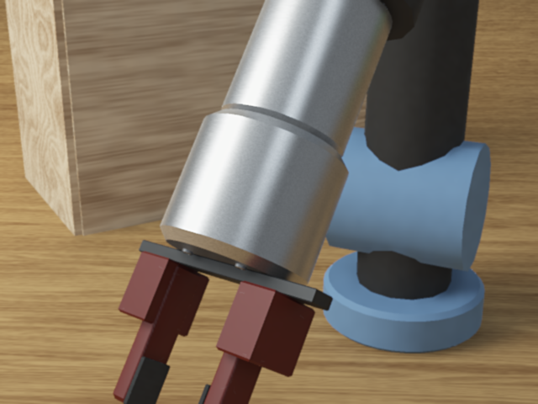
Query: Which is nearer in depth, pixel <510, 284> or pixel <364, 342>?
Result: The closer one is pixel <364, 342>.
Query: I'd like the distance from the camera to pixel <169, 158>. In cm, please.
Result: 91.0 cm.
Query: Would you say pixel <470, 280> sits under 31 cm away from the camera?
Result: No.
